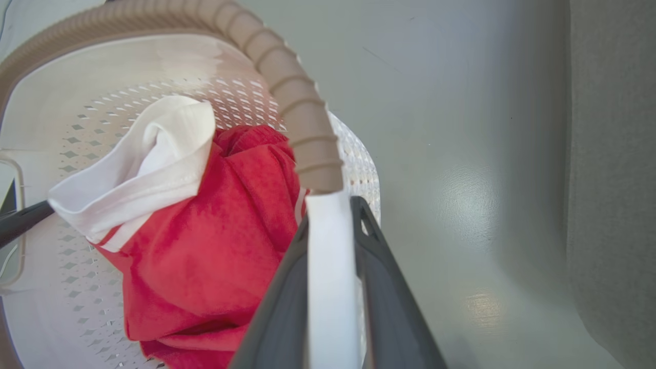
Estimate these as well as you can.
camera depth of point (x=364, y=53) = 278 millimetres
